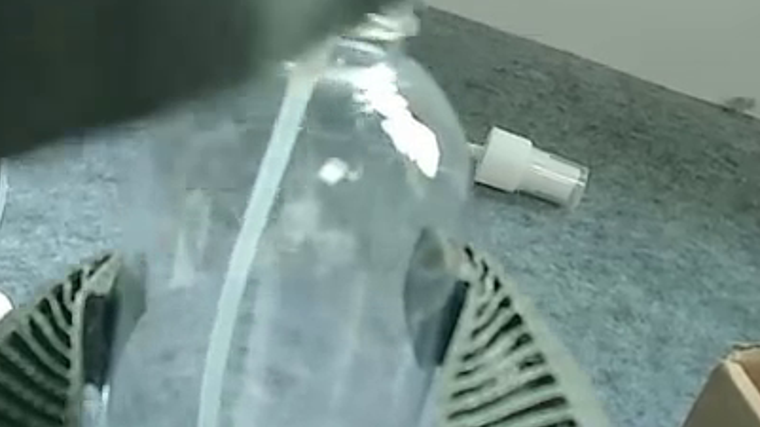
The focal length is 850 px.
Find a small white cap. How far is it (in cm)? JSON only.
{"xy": [514, 164], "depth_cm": 33.9}
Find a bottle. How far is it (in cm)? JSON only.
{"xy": [345, 315], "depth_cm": 10.5}
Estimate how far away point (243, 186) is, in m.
0.10
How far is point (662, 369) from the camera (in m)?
0.28
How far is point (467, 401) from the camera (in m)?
0.09
